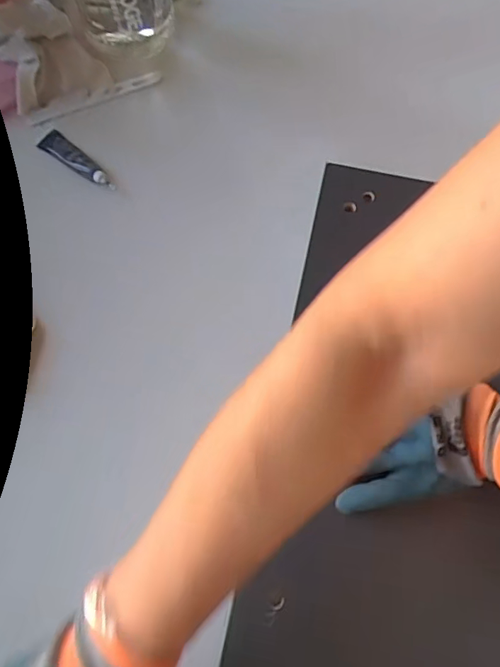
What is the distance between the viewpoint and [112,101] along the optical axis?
534 mm

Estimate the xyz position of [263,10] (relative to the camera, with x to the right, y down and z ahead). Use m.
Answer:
(0.017, -0.408, 0.602)

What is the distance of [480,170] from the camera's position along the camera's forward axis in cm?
18.6

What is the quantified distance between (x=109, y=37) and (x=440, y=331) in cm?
51.7

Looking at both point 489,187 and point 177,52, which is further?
point 177,52

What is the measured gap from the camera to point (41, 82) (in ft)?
1.69

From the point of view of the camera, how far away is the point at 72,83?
1.735 ft

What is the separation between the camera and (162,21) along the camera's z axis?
1.823 ft

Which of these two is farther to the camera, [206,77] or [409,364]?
[206,77]

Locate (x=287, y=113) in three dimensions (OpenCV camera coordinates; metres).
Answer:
(0.046, -0.270, 0.585)

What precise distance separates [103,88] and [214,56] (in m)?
0.14

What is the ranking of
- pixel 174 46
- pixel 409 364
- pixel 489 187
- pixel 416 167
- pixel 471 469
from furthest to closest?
pixel 174 46
pixel 416 167
pixel 471 469
pixel 409 364
pixel 489 187

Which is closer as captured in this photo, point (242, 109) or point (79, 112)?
point (79, 112)

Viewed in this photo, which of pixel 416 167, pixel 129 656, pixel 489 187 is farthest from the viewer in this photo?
pixel 416 167

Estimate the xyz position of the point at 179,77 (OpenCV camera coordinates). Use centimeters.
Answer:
(-8.2, -29.7, 55.4)

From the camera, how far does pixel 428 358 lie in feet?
0.71

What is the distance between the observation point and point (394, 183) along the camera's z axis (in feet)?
1.68

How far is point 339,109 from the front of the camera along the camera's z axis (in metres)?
0.58

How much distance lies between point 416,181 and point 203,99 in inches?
10.67

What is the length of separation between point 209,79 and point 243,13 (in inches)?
4.48

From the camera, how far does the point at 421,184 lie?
508mm

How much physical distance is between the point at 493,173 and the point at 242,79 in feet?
1.55

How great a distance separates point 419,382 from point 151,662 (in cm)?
19.7
